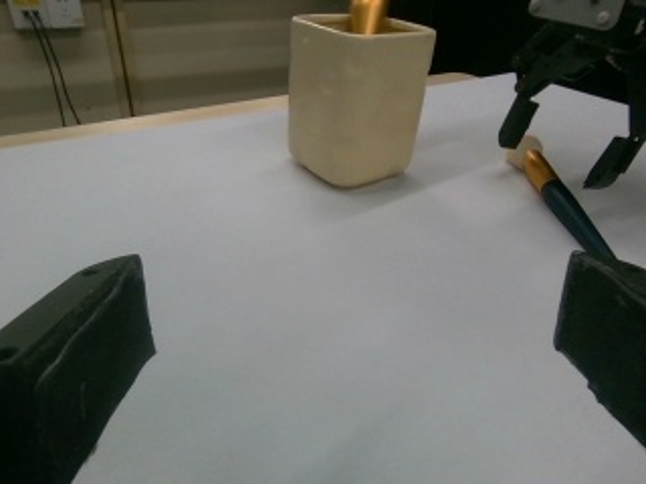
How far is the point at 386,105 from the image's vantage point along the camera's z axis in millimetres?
301

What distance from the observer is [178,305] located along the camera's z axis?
218 millimetres

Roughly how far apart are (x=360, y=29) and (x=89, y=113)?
128.2 centimetres

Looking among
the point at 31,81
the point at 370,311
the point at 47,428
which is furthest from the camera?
the point at 31,81

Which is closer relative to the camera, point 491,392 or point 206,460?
point 206,460

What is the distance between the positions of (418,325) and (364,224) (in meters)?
0.09

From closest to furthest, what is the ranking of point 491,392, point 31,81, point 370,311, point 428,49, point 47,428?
point 47,428, point 491,392, point 370,311, point 428,49, point 31,81

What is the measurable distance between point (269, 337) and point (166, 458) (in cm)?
6.8

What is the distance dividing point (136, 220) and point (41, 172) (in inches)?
4.32

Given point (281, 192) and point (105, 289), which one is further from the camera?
point (281, 192)

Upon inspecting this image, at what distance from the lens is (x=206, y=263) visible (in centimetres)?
24.8

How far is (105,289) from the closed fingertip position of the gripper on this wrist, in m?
0.06

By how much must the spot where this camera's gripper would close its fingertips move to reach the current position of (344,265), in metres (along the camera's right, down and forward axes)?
(0.006, 0.006, 0.143)

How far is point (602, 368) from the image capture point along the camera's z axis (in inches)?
3.24

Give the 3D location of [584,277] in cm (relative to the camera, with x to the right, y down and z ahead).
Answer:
(5.0, 0.7, 8.6)

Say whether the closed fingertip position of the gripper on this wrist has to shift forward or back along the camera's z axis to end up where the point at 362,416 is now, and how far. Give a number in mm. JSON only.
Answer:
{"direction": "forward", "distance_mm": 62}

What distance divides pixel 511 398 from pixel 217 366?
12.7cm

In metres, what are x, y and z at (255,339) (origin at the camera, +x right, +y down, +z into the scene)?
(-0.032, 0.046, 0.204)

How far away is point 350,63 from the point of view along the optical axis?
0.902 ft

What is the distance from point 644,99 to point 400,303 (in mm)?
210

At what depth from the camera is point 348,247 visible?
0.893ft

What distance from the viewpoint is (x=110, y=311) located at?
7.4 cm

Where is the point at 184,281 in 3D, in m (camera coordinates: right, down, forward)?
(-0.075, 0.021, 0.234)

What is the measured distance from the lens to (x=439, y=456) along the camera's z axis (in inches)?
6.46

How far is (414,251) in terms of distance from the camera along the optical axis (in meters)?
0.27

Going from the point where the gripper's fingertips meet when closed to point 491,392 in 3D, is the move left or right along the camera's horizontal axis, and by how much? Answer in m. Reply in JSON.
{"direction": "right", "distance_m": 0.066}

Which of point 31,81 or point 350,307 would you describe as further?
point 31,81
